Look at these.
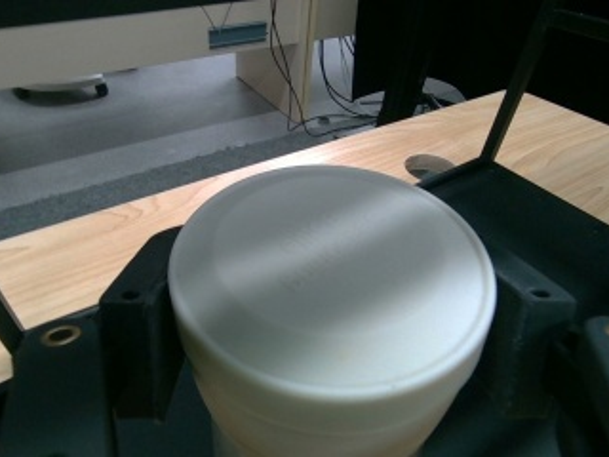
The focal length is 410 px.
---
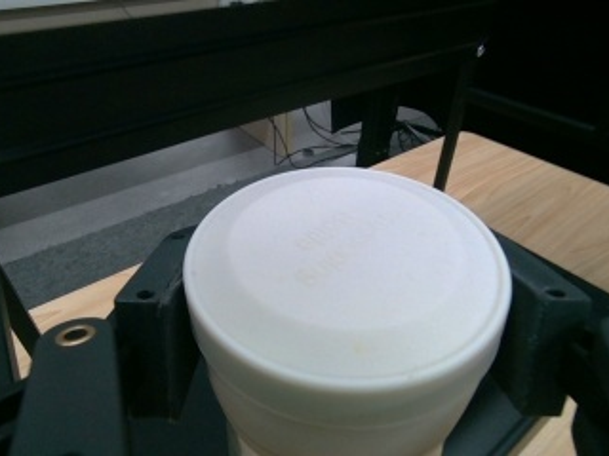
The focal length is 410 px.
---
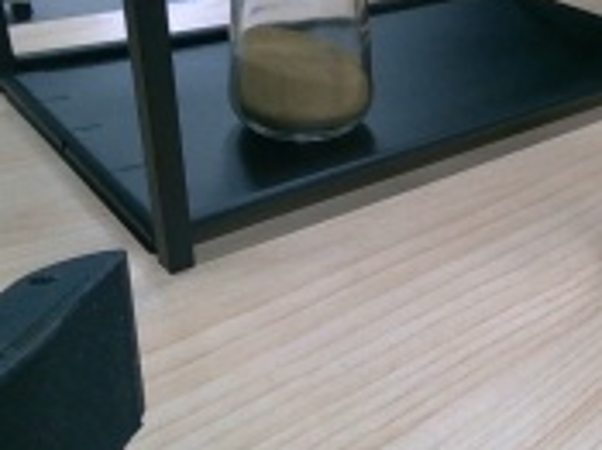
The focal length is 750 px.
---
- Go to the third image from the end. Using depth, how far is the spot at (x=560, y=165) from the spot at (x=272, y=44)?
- about 4.3 ft
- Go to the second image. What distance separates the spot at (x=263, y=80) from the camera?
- about 0.8 ft
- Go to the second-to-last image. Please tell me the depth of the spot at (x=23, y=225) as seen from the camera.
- about 4.7 ft
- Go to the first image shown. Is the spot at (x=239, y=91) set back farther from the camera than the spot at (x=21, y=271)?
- yep
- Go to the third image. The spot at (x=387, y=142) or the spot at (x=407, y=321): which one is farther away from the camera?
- the spot at (x=387, y=142)
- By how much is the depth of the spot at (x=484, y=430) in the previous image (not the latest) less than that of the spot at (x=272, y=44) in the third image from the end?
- 4.1 ft
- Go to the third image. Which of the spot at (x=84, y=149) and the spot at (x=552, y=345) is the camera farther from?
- the spot at (x=84, y=149)
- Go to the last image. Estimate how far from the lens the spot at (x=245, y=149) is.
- about 1.2 ft
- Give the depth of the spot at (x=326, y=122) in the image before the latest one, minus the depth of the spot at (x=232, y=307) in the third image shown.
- 6.0 ft
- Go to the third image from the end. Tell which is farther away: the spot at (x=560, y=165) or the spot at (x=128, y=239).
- the spot at (x=560, y=165)
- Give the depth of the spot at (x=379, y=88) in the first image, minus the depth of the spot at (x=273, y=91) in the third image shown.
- 4.0 ft
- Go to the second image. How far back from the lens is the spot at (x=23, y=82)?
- about 0.5 ft
